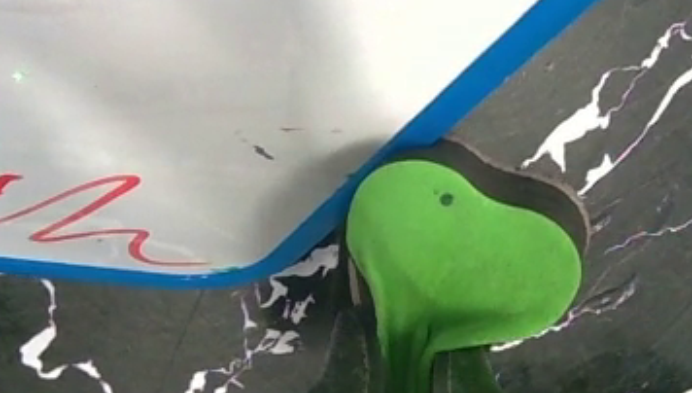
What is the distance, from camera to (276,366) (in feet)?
0.63

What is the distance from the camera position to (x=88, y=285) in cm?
17.4

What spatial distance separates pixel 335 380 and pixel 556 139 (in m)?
0.09

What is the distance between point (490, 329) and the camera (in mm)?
120

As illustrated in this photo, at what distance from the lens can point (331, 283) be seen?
7.24 inches

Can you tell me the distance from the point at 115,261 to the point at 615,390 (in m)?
0.13

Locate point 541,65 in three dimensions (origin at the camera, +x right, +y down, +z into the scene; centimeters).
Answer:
(4.0, -2.7, 17.1)

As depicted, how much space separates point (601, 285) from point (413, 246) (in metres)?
0.10

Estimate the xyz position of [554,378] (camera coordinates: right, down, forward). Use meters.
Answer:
(0.053, 0.046, 0.207)

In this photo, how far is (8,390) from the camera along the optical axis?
18.2cm

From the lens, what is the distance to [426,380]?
11.4cm

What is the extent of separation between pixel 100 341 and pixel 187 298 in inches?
0.81

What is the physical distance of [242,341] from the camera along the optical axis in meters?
0.19

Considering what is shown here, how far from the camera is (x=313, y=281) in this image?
0.602 ft

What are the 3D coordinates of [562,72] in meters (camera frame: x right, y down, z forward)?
(0.045, -0.026, 0.173)

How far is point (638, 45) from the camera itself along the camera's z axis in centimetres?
17.3
